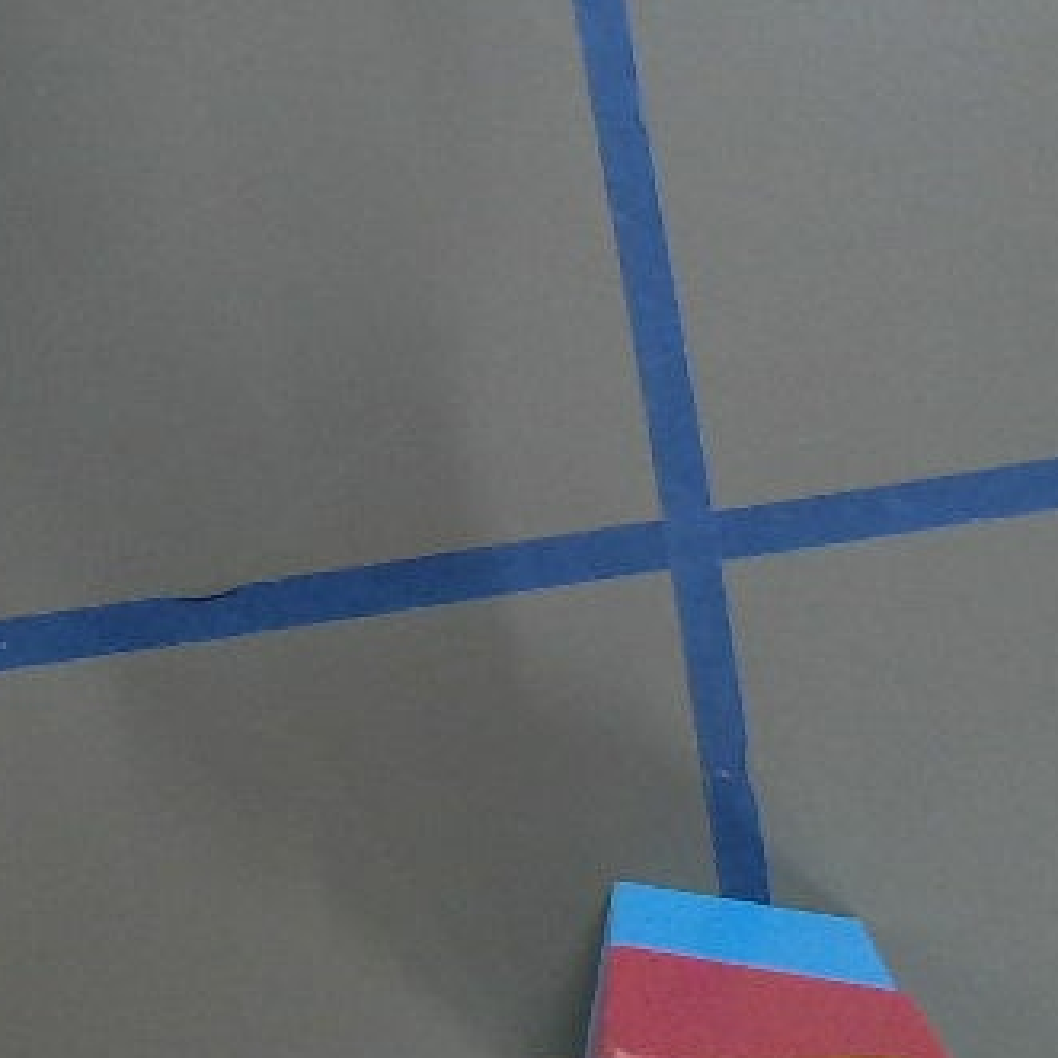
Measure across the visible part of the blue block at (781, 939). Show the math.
Physical size ~ 4.9 cm
Edge pixels: (608, 912), (877, 954)
Apparent size = sqrt((877 - 608)**2 + (954 - 912)**2) = 272 px
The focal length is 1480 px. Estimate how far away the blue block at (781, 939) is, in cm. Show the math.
Distance = focal length * physical size / apparent size = 1480 * 4.9 / 272 = 26.7 cm
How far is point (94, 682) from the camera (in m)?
0.293
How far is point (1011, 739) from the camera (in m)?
0.293
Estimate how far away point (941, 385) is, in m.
0.291
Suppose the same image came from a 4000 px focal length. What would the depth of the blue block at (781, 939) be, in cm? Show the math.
Distance = focal length * physical size / apparent size = 4000 * 4.9 / 272 = 72.1 cm
